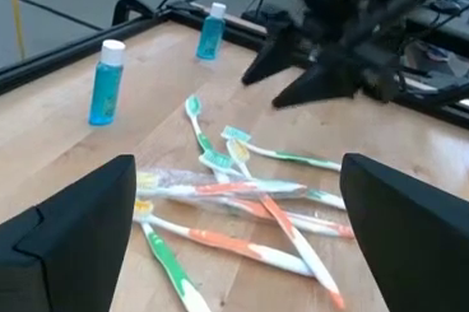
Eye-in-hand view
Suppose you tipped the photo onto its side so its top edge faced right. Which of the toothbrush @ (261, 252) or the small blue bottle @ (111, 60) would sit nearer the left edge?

The toothbrush

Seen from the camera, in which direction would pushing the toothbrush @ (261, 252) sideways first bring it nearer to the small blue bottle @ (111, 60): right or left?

Left

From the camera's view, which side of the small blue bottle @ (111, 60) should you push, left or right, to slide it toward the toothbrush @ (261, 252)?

Left

